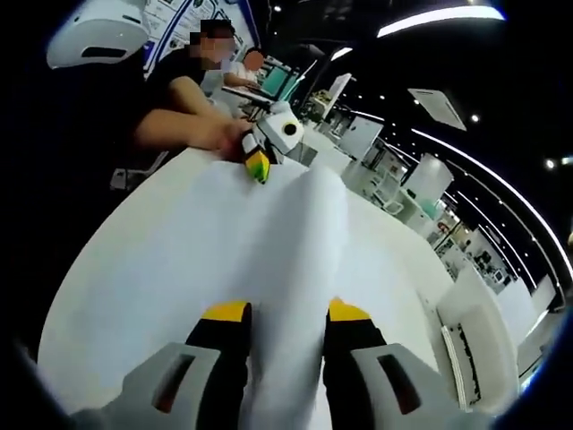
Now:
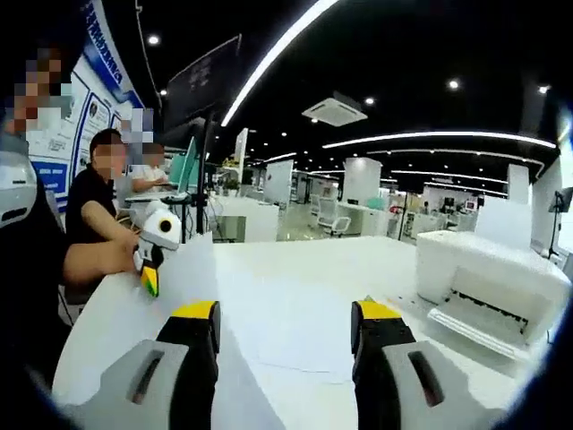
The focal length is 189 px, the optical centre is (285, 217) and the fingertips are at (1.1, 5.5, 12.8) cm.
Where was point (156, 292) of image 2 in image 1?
[264, 178]
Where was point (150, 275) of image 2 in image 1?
[264, 160]
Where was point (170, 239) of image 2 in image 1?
[286, 143]
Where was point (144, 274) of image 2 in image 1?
[256, 157]
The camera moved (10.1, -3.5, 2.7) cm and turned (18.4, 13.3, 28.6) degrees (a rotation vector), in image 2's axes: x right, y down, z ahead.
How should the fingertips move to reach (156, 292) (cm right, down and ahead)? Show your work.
Same point in image 1: (264, 178)
Lens distortion: too large to triangulate
Depth by eye ≈ 21.0 cm
Right of the camera ≈ -18.8 cm
Down from the camera ≈ 10.8 cm
Offset = (right, down, depth) - fingertips = (-18.8, 10.8, 21.0) - (1.1, 5.5, 12.8) = (-19.9, 5.3, 8.2) cm
Between the fingers? no
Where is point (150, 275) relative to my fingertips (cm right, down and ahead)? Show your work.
Same point in image 1: (264, 160)
Lens distortion: too large to triangulate
Depth by eye ≈ 22.1 cm
Right of the camera ≈ -20.3 cm
Down from the camera ≈ 8.7 cm
Offset = (right, down, depth) - fingertips = (-20.3, 8.7, 22.1) - (1.1, 5.5, 12.8) = (-21.4, 3.2, 9.3) cm
Between the fingers? no
